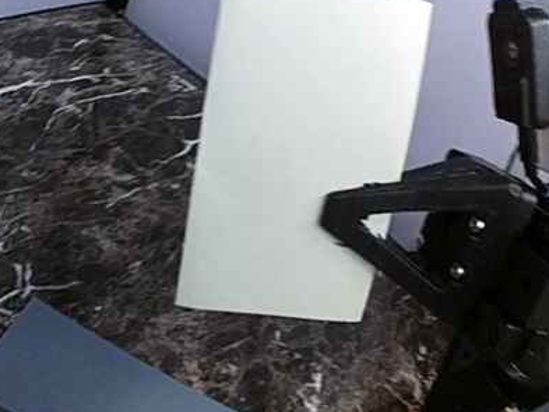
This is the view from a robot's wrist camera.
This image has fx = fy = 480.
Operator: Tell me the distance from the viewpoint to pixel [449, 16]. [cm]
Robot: 53.4
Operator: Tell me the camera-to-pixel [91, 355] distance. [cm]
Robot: 32.5
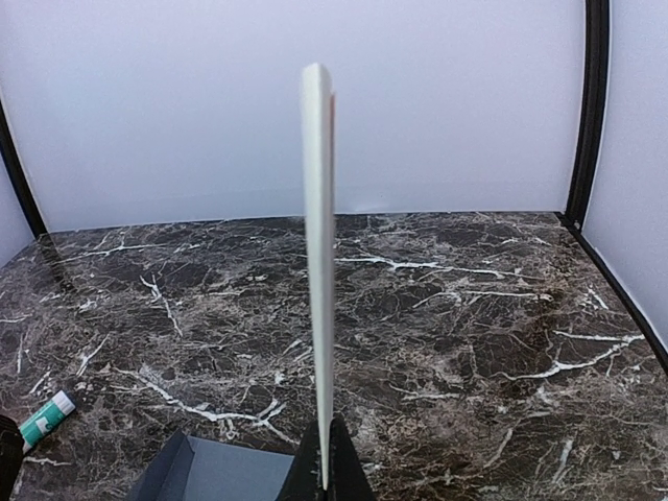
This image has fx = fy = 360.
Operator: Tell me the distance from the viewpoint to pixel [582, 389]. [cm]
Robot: 24.5
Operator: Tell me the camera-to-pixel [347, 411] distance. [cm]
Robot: 27.4
